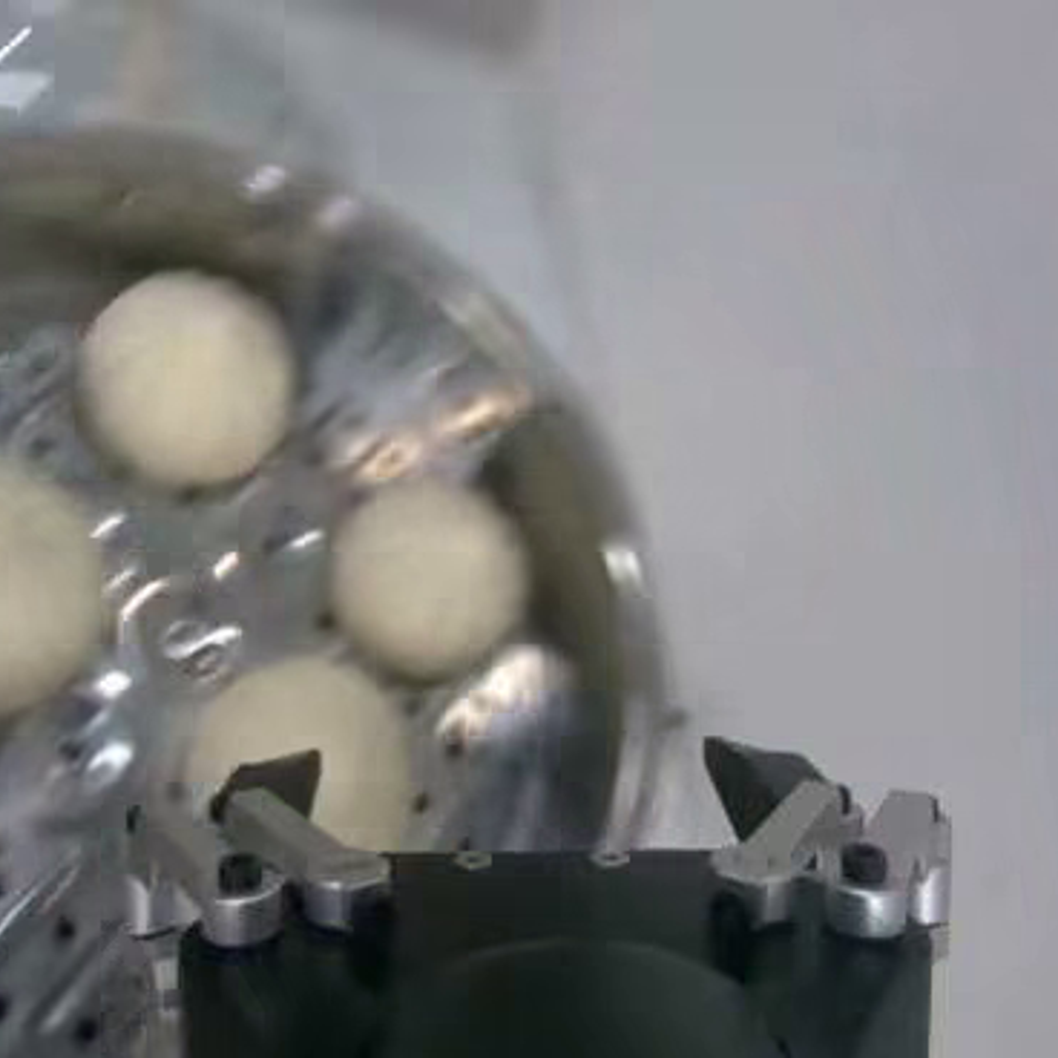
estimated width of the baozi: 0.07 m
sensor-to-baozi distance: 0.32 m
